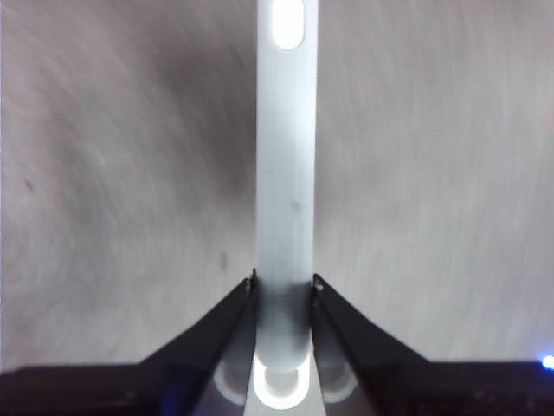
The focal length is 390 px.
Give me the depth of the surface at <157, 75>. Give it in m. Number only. 0.241
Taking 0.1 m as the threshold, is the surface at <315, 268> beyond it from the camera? Yes
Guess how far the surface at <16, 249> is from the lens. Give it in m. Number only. 0.232
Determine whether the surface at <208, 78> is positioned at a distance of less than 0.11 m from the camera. No
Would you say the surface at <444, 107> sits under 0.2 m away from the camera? No
